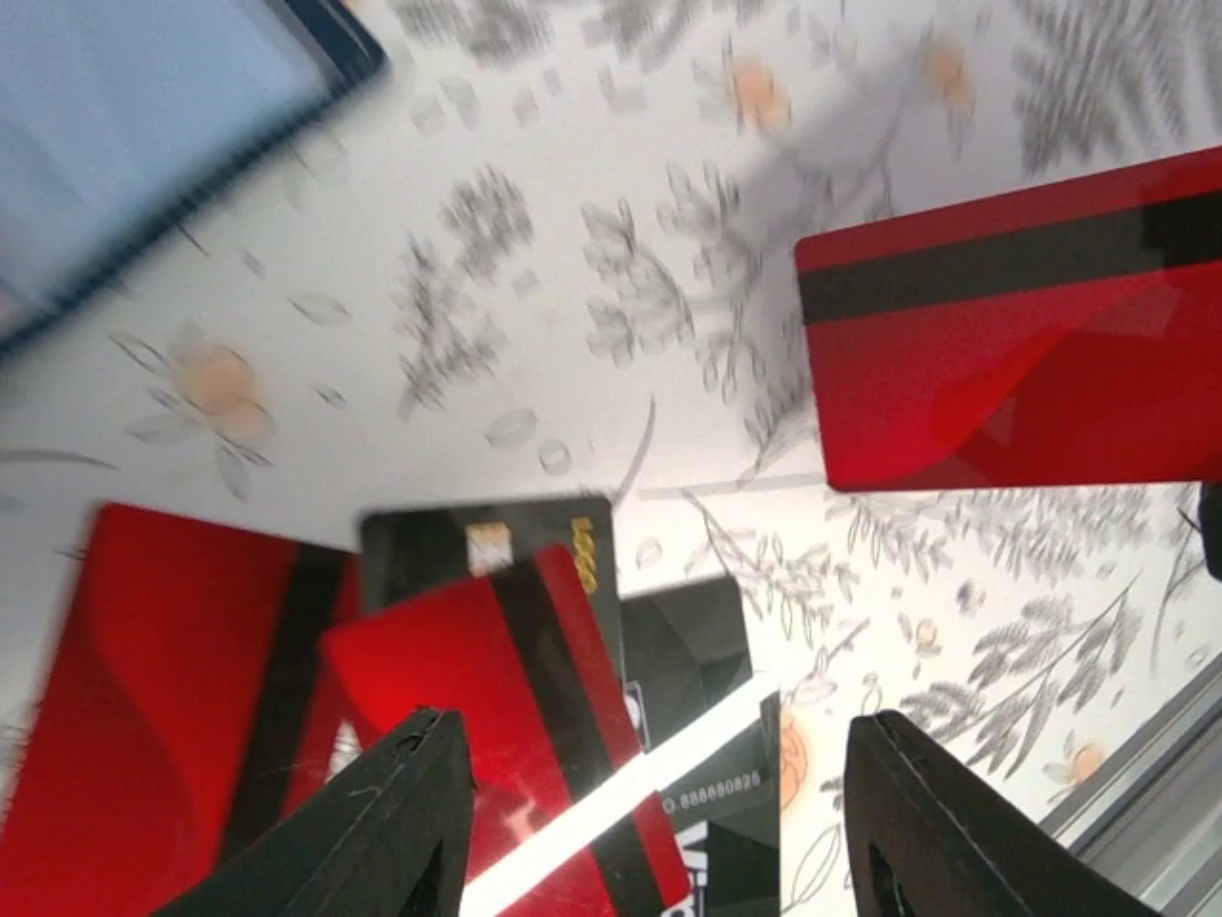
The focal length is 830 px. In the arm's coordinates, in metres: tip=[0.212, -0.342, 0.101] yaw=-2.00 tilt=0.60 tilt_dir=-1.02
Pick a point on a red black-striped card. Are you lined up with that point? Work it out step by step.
Red black-striped card: pixel (484, 650)
Spot straight below the gripper: (519, 640)
Gap right in the picture ≈ -0.008 m
Gap up in the picture ≈ -0.002 m
Picture right, in the arm's axes = (cos(yaw), sin(yaw)) = (cos(-2.00), sin(-2.00)) = (-0.416, -0.909)
Picture up, in the arm's axes = (-sin(yaw), cos(yaw)) = (0.909, -0.416)
Move = gap right · picture right + gap up · picture up = -0.008 · (-0.416, -0.909) + (-0.002) · (0.909, -0.416) = (0.002, 0.008) m
Target = tip + move = (0.212, -0.342) + (0.002, 0.008) = (0.214, -0.334) m
Distance to move = √(0.002² + 0.008²) = 0.008 m
Lined up (within 0.02 m)? 0.008 < 0.02, so yes
